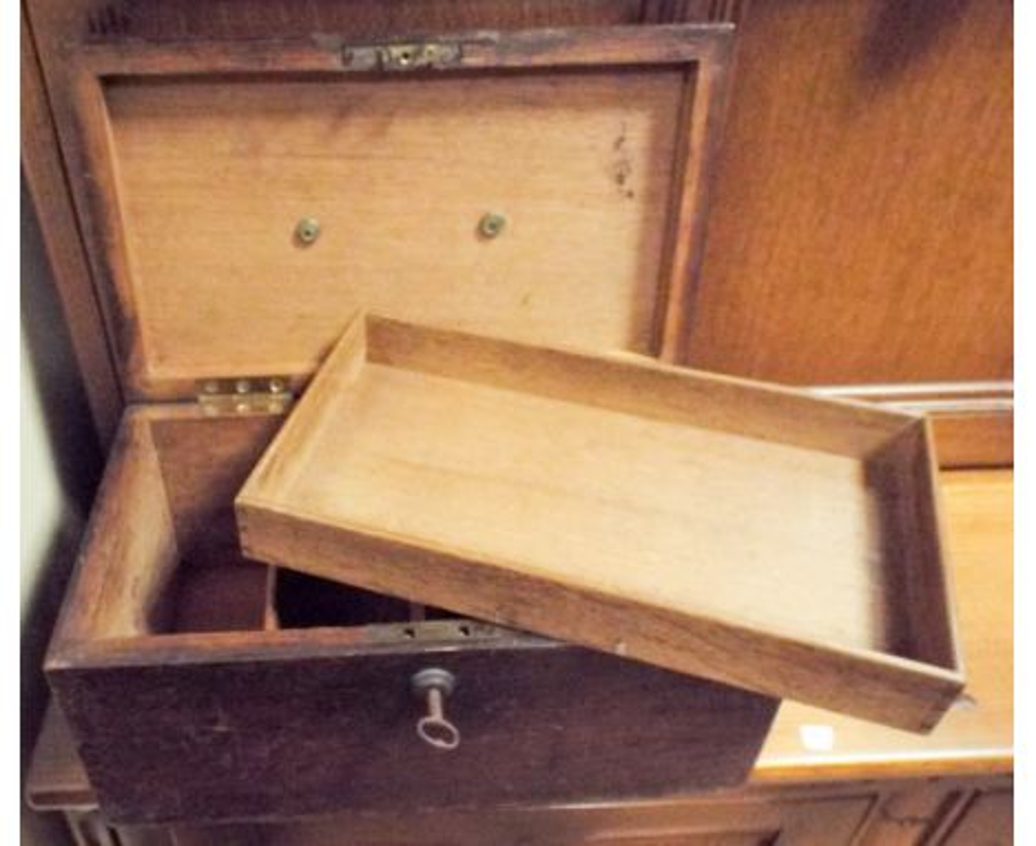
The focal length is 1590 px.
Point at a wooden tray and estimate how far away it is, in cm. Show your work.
Location: (623, 510)
Opposite edges: (277, 437), (941, 590)
Span in the image = √((941 - 277)² + (590 - 437)²) = 681 px
True span ≈ 36.1 cm
Distance = focal length × true span / span in the image = 1590 × 36.1 / 681 = 84.3 cm
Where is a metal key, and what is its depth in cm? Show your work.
Location: (434, 703)
Opposite edges: (430, 667), (441, 747)
Span in the image = √((441 - 430)² + (747 - 667)²) = 81 px
True span ≈ 3.9 cm
Distance = focal length × true span / span in the image = 1590 × 3.9 / 81 = 76.6 cm
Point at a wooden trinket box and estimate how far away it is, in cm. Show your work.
Location: (246, 331)
Opposite edges: (333, 38), (459, 802)
Span in the image = √((459 - 333)² + (802 - 38)²) = 774 px
True span ≈ 41.4 cm
Distance = focal length × true span / span in the image = 1590 × 41.4 / 774 = 85.0 cm
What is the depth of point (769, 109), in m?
0.877
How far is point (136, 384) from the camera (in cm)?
90.3
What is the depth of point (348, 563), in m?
0.797
